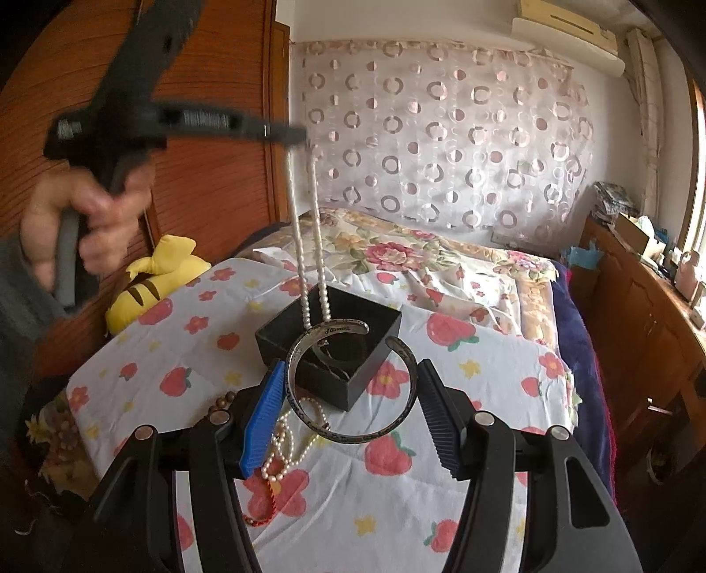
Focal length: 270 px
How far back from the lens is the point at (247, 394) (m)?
0.088 m

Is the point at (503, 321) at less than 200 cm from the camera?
yes

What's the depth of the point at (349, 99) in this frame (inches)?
66.4 in

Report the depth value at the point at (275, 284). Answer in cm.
48.2 cm

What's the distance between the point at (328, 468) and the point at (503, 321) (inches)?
28.3 in

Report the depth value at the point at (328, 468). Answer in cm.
22.3 cm

